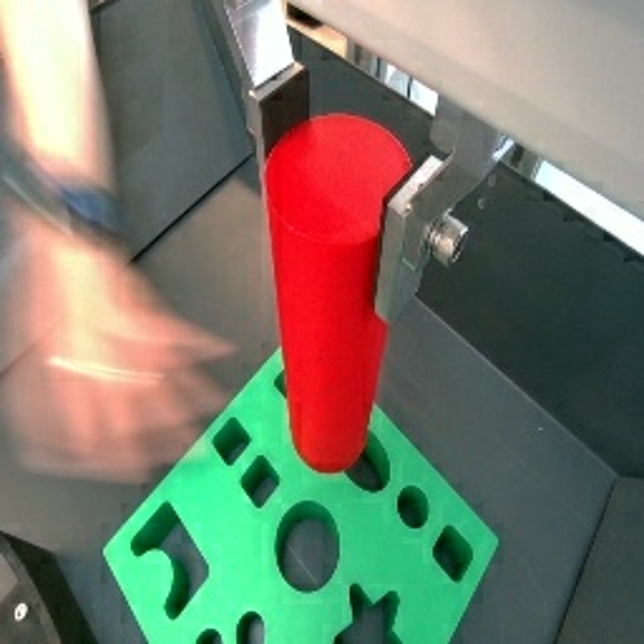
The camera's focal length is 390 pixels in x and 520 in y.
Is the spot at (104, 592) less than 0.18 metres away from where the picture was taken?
no
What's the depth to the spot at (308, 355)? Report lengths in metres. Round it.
That's 0.16 metres.
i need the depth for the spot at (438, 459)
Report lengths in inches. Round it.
The depth is 16 inches.
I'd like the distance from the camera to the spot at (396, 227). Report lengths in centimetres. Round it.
The depth is 11 centimetres.
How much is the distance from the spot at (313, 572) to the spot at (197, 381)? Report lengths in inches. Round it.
It comes to 8 inches.
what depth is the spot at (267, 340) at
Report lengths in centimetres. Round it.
That's 46 centimetres.
